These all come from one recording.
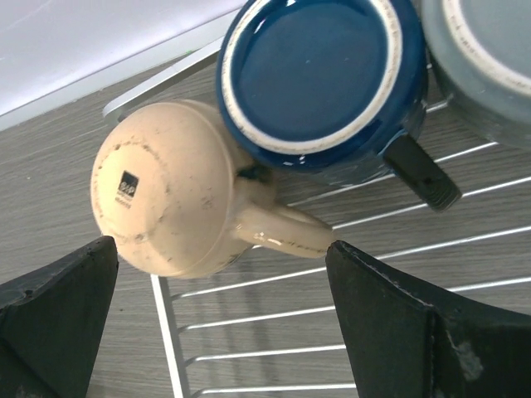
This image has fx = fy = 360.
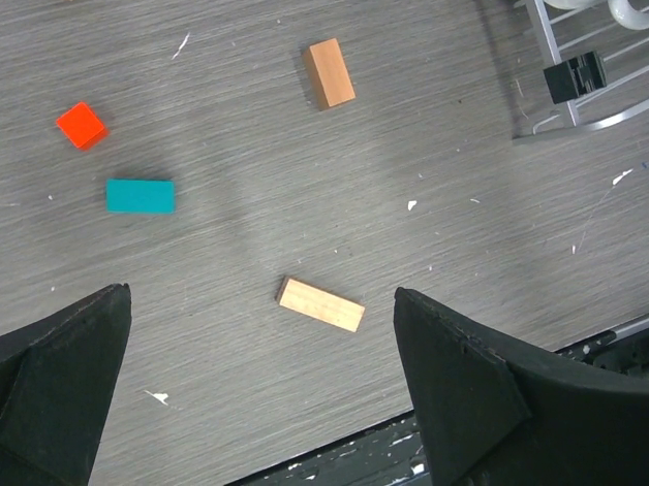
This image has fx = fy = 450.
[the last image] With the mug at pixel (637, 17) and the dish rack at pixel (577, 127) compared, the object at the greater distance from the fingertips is the mug.
